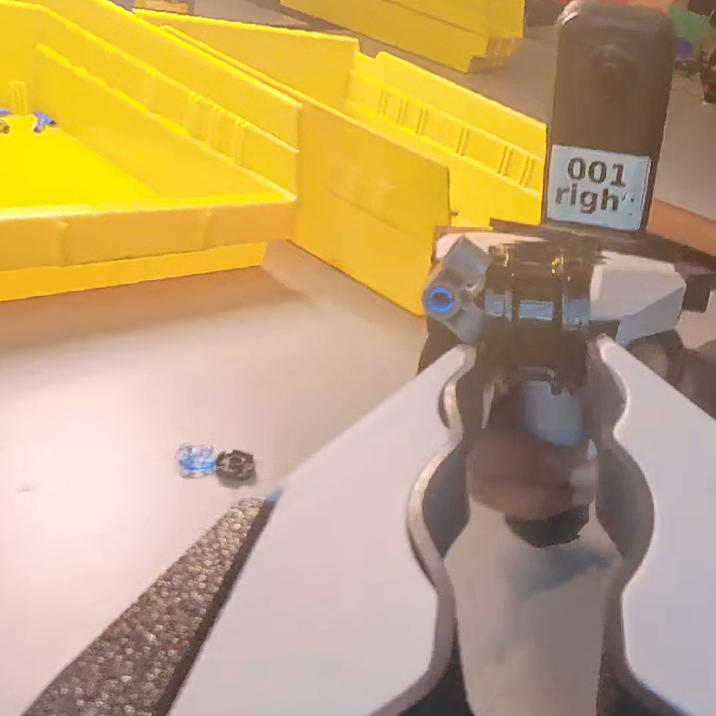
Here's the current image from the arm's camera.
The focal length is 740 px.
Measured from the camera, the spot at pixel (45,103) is 65.6 centimeters away.
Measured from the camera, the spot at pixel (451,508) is 10.0 centimeters away.
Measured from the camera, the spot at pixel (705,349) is 33.3 centimeters away.
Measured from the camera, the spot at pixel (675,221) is 65.8 centimeters away.
